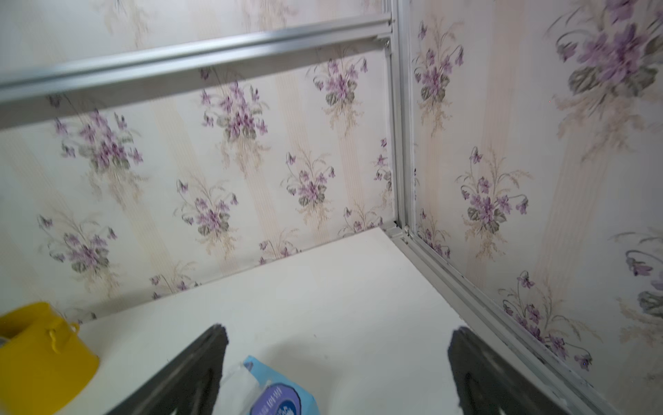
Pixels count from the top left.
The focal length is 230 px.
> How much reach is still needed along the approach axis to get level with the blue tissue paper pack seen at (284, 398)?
roughly 2.4 inches
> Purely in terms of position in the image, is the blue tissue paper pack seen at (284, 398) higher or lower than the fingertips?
lower
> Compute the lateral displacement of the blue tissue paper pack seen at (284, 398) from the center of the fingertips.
left: 1.9 inches
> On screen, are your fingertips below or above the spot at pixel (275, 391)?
above
